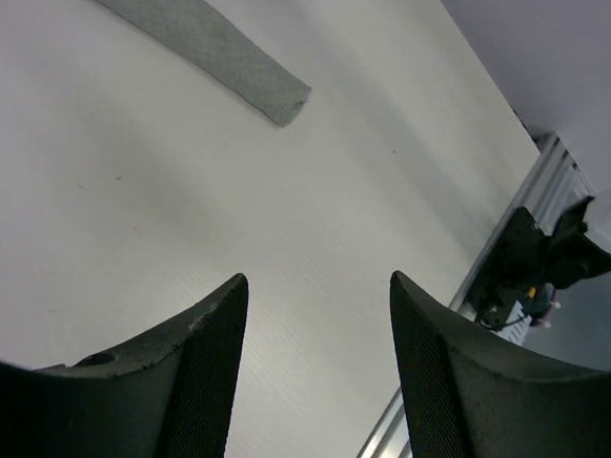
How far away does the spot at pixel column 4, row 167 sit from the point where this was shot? The depth is 31.2 centimeters.
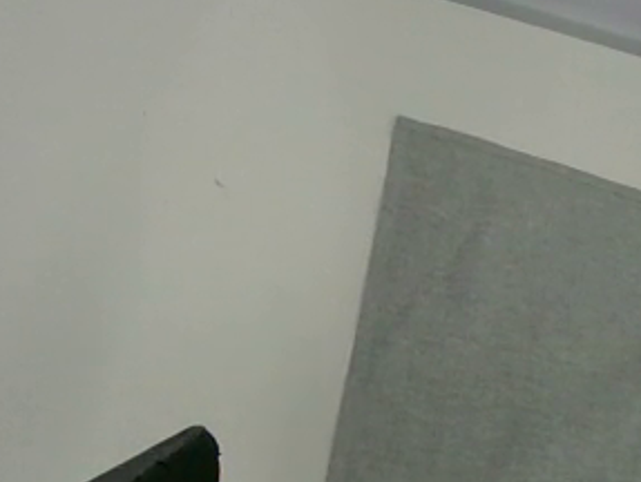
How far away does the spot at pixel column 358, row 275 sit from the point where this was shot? The depth is 59.9 centimeters.
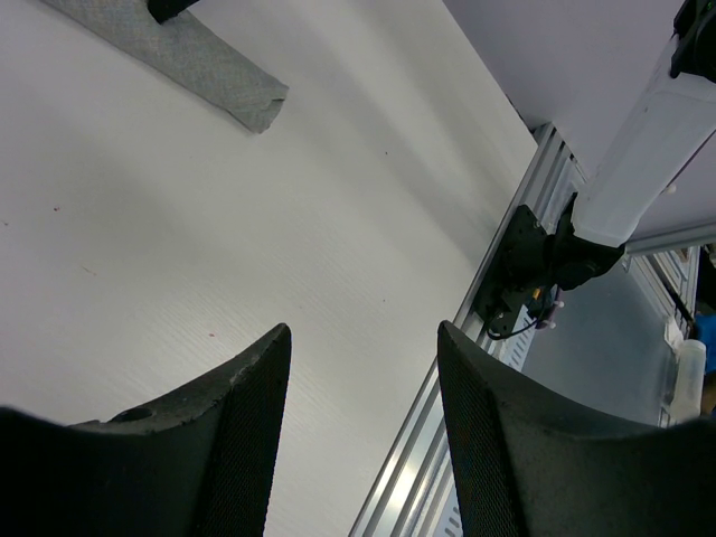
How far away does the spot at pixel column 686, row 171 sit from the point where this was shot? The depth is 70.2 centimeters.
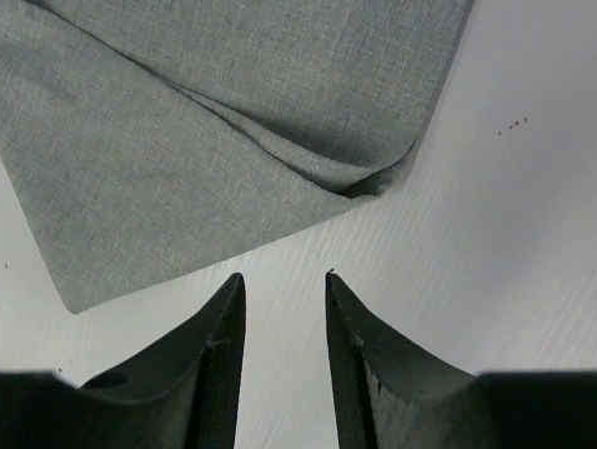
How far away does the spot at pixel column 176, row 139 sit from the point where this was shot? The depth is 27.6 centimeters.
